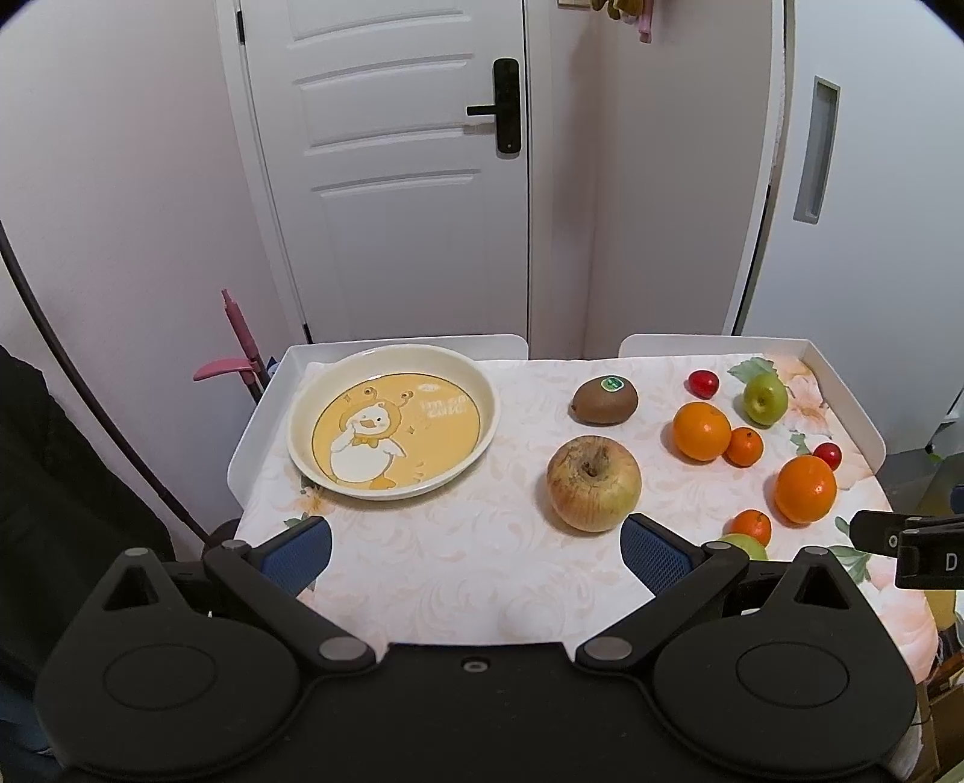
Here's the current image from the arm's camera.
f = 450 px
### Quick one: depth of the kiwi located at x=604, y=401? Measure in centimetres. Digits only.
38.2

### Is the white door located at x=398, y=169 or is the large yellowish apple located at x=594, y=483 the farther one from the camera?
white door

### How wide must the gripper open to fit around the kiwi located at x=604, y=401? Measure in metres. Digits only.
0.062

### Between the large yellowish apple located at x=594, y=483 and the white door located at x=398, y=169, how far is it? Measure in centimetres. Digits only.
107.2

